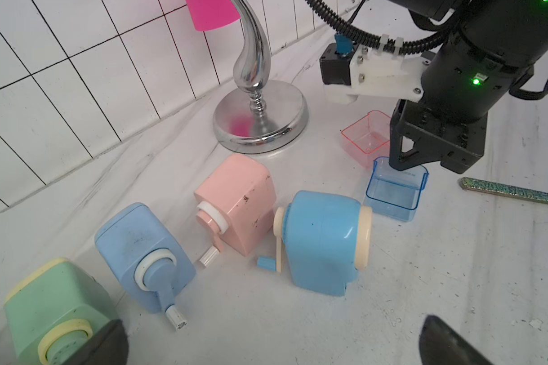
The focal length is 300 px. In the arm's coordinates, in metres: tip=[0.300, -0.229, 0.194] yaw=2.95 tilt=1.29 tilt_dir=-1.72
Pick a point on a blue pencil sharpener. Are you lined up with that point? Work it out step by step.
Blue pencil sharpener: pixel (321, 242)
Where the gripper would land, going straight down: below the image
Error right in the image ≈ 0.029 m
Error up in the image ≈ 0.091 m
Image right, in the arm's axes = (cos(yaw), sin(yaw)) = (cos(2.95), sin(2.95)) = (-0.982, 0.190)
Image up, in the arm's axes = (-sin(yaw), cos(yaw)) = (-0.190, -0.982)
Move = error right · image right + error up · image up = 0.029 · (-0.982, 0.190) + 0.091 · (-0.190, -0.982) = (-0.046, -0.084) m
New position = tip + move = (0.300, -0.229) + (-0.046, -0.084) = (0.254, -0.313) m
Length of the move = √((-0.046)² + (-0.084)²) = 0.096 m
Lined up (within 0.02 m)? 0.096 ≥ 0.02, so no
